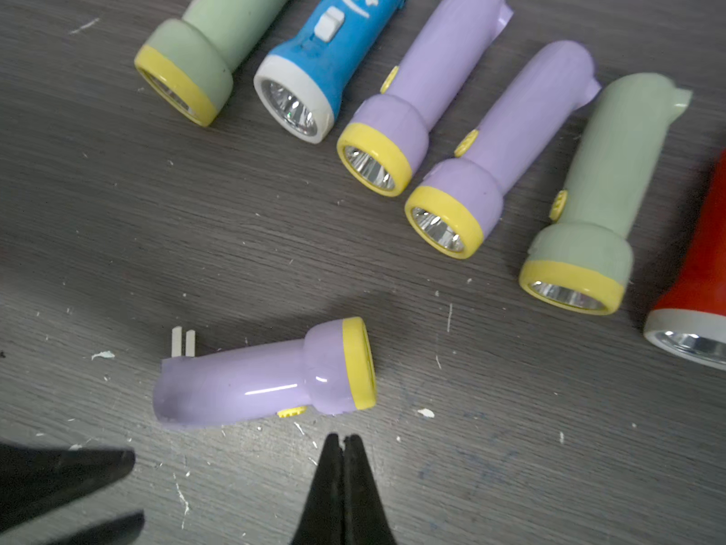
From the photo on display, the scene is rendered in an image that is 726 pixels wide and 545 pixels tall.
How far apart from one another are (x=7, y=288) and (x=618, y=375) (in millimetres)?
396

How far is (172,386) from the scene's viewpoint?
15.5 centimetres

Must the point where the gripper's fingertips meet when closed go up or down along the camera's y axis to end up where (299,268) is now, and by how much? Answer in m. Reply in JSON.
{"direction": "up", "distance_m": 0.054}

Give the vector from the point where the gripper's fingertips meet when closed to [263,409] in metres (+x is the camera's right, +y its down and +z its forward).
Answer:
(-0.049, 0.015, 0.061)

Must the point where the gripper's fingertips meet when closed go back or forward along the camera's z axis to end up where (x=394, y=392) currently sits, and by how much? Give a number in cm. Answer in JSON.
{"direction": "forward", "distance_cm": 9.3}

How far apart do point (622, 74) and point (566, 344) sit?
0.517ft

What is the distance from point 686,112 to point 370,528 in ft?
0.888

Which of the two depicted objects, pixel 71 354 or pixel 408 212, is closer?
pixel 408 212

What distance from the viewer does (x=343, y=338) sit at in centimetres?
14.9

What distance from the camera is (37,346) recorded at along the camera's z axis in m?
0.195

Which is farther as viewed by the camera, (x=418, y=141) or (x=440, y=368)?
(x=440, y=368)

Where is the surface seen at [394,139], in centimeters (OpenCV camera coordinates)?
(1.5, -6.0, 14.9)

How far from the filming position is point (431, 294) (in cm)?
19.0

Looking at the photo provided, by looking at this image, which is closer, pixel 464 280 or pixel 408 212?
pixel 408 212

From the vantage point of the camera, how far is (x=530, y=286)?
17.2 centimetres

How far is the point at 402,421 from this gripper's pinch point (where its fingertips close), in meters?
0.101

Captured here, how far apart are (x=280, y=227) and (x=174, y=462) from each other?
0.508 ft

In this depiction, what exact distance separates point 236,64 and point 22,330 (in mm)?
219

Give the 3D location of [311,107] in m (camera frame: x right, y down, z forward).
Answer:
(-0.027, -0.079, 0.156)

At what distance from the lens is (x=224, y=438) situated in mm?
189

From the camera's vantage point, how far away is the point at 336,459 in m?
0.080

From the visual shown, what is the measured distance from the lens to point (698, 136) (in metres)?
0.191

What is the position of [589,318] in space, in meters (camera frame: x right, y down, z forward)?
(0.134, 0.025, 0.186)

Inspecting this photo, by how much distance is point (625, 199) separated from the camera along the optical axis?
0.155 metres

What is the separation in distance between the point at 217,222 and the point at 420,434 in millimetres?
179
